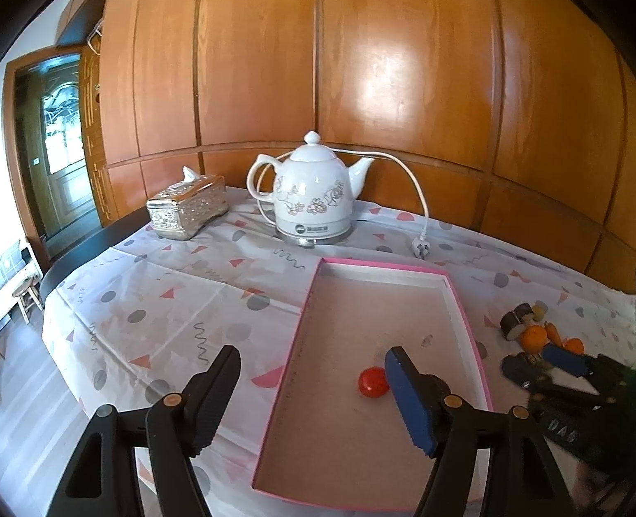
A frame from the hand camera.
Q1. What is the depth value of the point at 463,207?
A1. approx. 18.9 in

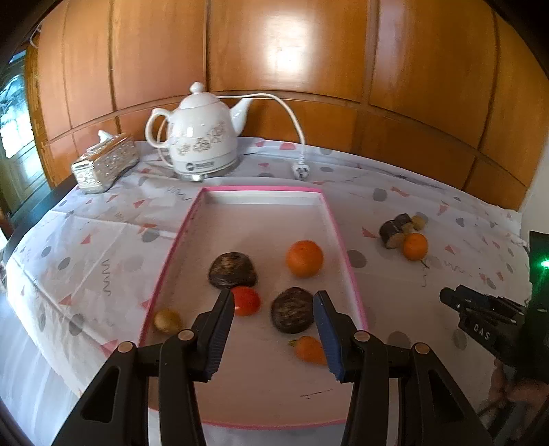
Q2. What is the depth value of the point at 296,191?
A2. approx. 12.4 in

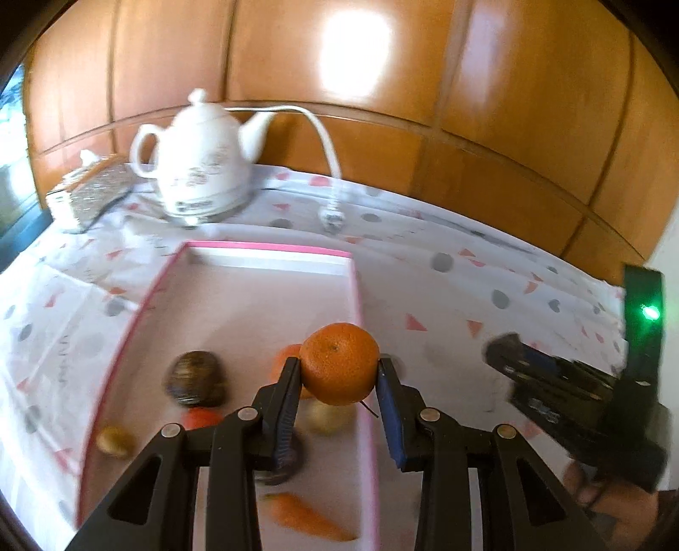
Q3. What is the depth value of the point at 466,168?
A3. approx. 14.8 in

